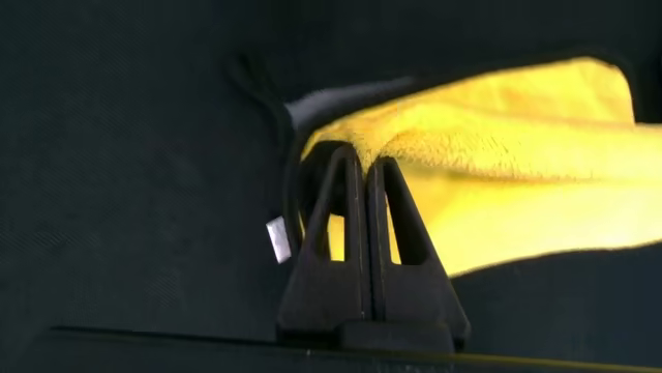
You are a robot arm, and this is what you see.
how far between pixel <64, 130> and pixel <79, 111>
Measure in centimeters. They're about 1.2 cm apart.
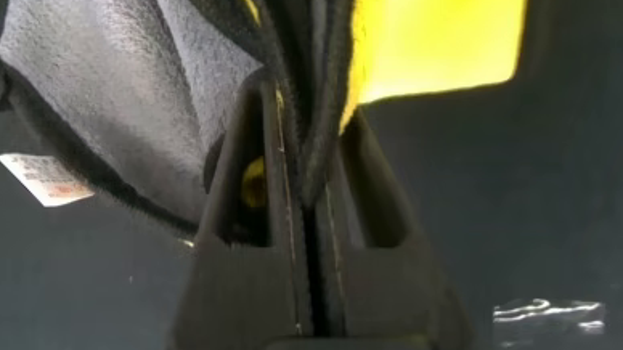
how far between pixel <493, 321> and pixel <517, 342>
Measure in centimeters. They're about 2.0 cm apart.
